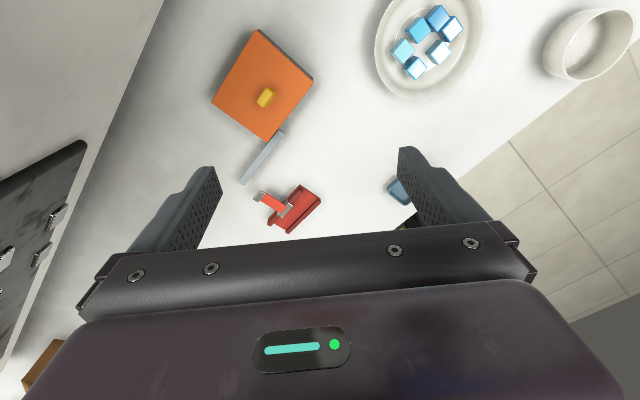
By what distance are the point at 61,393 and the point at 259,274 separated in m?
0.041

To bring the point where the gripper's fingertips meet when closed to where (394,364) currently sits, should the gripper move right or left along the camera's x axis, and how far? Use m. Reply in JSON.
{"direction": "right", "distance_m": 0.021}

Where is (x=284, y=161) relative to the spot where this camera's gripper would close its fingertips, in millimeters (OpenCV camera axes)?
(-59, -54, 327)

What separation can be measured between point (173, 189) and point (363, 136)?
377 mm

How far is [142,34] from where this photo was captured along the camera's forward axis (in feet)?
1.063

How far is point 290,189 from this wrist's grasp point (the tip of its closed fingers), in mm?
366

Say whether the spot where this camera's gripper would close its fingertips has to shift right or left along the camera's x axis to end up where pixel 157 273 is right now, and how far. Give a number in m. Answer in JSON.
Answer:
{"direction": "left", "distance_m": 0.037}

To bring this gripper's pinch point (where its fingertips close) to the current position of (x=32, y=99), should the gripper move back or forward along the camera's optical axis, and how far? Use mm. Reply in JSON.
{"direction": "forward", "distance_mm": 63}

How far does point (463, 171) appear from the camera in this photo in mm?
520

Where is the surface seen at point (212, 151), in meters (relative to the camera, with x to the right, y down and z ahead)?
(-0.193, -0.087, 0.471)

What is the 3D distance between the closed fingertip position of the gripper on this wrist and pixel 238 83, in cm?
28.1

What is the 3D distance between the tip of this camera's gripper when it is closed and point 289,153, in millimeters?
328

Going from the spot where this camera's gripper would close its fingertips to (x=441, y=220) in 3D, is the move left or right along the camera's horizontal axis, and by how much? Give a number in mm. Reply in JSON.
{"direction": "right", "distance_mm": 57}

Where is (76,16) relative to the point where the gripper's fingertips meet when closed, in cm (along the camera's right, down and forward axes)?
(-19.1, -13.1, 5.1)

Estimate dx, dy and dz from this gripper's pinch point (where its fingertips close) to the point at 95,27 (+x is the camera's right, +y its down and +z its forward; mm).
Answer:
(-199, -141, 79)

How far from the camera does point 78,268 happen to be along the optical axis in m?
0.621

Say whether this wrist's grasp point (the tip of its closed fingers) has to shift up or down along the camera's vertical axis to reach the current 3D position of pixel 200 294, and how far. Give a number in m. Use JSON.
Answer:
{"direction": "down", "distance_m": 0.042}

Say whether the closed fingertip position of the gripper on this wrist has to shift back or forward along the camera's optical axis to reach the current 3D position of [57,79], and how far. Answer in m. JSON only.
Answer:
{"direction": "forward", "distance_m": 0.076}

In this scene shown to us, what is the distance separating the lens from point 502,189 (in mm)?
1684

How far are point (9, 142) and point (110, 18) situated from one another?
5.72 inches
